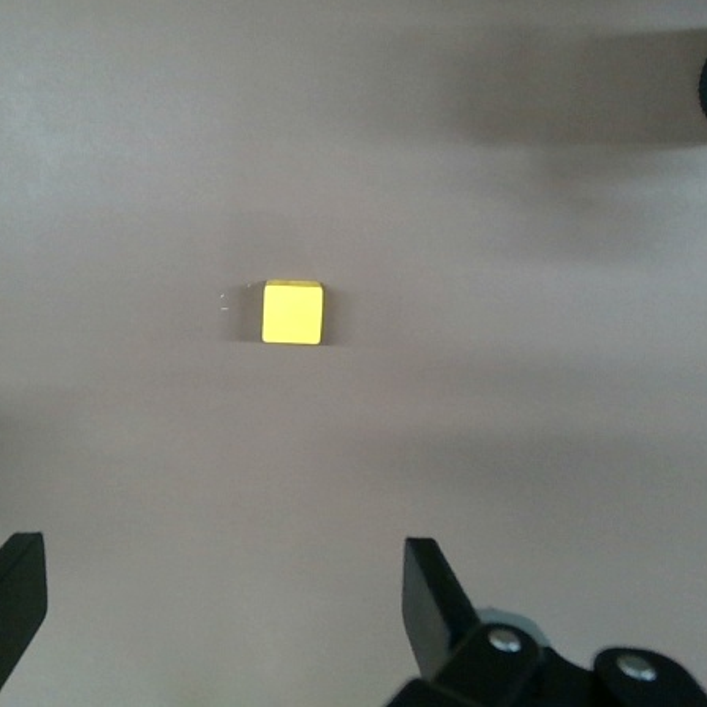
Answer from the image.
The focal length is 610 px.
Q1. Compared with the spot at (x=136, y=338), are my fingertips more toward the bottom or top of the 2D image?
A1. bottom

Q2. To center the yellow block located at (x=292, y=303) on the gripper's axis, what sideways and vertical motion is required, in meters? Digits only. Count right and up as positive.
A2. (0.032, 0.042)

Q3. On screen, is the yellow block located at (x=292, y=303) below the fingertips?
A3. no

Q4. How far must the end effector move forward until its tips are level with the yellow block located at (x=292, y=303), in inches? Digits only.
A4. 13.8

